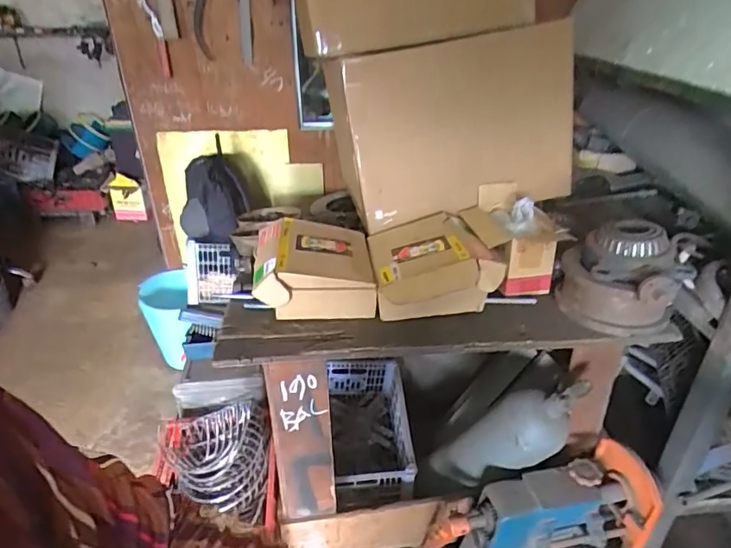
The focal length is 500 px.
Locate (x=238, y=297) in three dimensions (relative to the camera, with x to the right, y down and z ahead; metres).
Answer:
(-0.283, 0.053, 1.102)

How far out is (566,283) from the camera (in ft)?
3.481

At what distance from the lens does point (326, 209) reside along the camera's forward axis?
154.0 centimetres

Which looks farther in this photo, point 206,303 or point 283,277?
point 206,303

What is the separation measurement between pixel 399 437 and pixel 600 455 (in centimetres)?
53.9

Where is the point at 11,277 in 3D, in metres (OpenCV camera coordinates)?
(-1.682, 0.018, 2.361)

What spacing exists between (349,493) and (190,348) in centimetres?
63.8

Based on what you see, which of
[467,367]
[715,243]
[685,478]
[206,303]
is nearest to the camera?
[685,478]

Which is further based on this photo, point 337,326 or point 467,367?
point 467,367

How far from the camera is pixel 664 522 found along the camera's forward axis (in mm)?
1157

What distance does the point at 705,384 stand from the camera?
959 mm

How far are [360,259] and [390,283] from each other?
14.8 centimetres

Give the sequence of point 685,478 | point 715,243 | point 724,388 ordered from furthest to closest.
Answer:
1. point 715,243
2. point 685,478
3. point 724,388

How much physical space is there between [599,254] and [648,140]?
2.234 ft

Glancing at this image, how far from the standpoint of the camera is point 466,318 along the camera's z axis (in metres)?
1.021

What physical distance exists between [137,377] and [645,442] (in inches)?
69.91

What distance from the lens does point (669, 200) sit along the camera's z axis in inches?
57.66

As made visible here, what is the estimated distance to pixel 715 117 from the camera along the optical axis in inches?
47.65

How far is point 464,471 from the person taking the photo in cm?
121.5

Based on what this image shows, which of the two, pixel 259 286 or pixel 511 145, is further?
pixel 511 145

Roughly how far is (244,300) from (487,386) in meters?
0.756

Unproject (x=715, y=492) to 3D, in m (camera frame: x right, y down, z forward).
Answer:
(0.773, 0.481, 1.096)

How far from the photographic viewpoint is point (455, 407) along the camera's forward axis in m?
1.563
